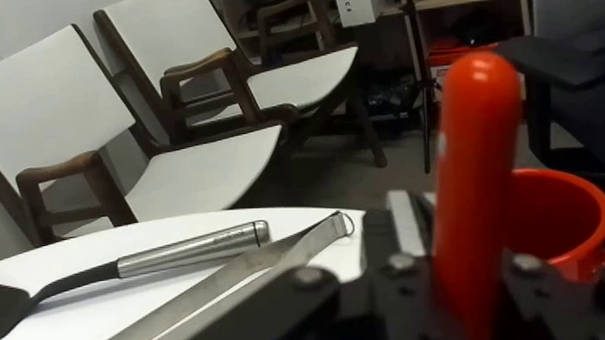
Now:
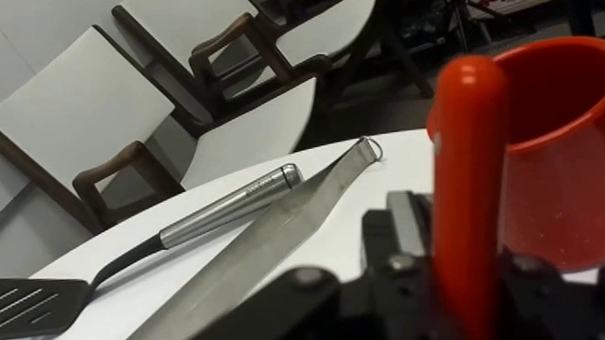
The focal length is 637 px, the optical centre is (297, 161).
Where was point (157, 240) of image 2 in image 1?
[113, 267]
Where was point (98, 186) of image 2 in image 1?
[41, 186]
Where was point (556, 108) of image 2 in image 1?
[531, 232]
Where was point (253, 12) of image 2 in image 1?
[232, 47]
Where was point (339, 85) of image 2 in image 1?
[301, 136]
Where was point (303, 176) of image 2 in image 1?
[273, 235]
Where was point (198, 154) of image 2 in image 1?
[147, 174]
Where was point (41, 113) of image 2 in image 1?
out of view
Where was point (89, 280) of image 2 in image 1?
[33, 292]
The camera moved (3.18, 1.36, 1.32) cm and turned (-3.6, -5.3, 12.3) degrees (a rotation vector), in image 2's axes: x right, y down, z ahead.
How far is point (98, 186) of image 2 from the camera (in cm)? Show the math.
In image 1: (41, 186)
Lens distortion: small
With the camera's turn undone = (41, 186) rotated by (3.6, 5.3, -12.3) degrees = (114, 192)
Parallax in x = 114 − 98 = 16 px
Pixels from centre = 114 − 297 = -183 px
Depth = (focal length × move right − pixels from centre × move ahead) ÷ parallax = (637 × 3.18 − (-183) × 1.32) ÷ 16 = (2025.66 − (-241.56)) ÷ 16 = 2267.22 ÷ 16 = 141.7 cm
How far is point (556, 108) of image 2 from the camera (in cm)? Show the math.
In image 1: (531, 232)
Lens distortion: small
With the camera's turn undone = (531, 232) rotated by (3.6, 5.3, -12.3) degrees = (605, 134)
Parallax in x = 605 − 556 = 49 px
Pixels from centre = 605 − 297 = 308 px
Depth = (focal length × move right − pixels from centre × move ahead) ÷ parallax = (637 × 3.18 − 308 × 1.32) ÷ 49 = (2025.66 − 406.56) ÷ 49 = 1619.1 ÷ 49 = 33.0 cm
